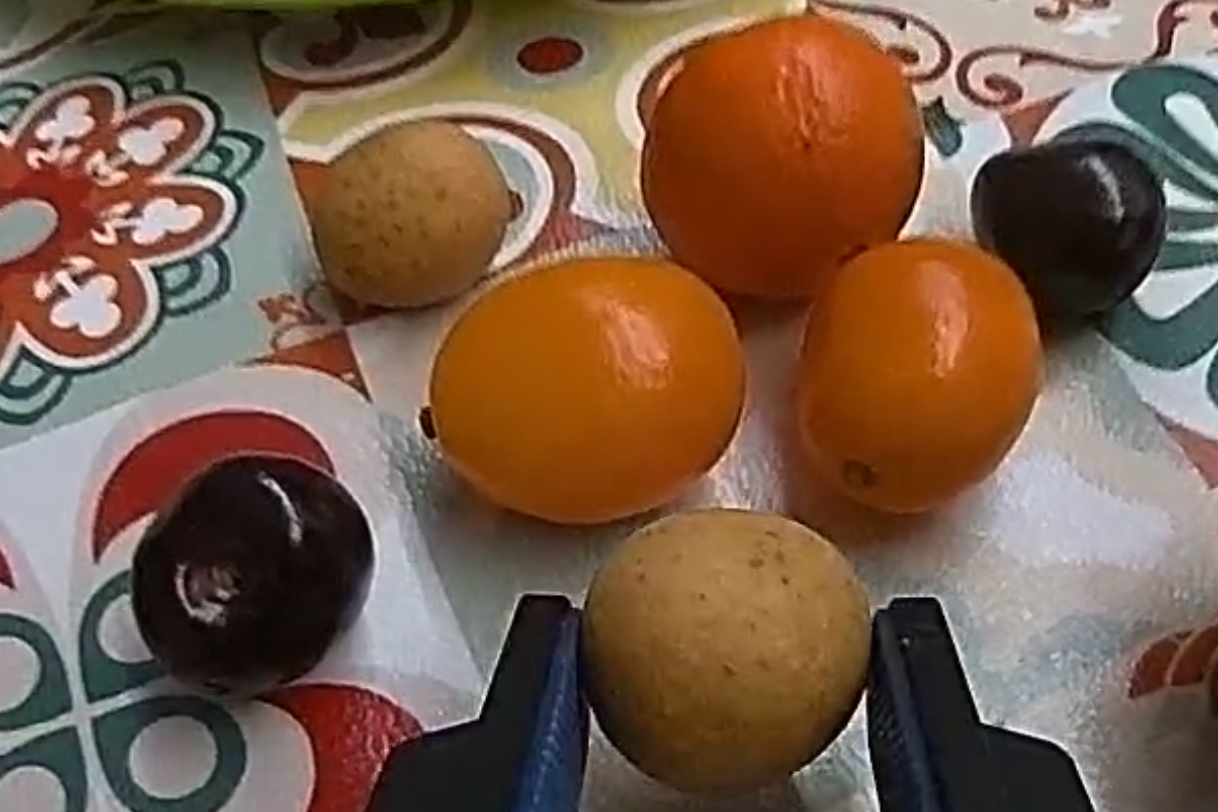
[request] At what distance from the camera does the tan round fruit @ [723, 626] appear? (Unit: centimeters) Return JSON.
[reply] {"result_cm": 10.8}
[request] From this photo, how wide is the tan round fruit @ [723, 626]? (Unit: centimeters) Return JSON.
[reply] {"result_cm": 2.6}
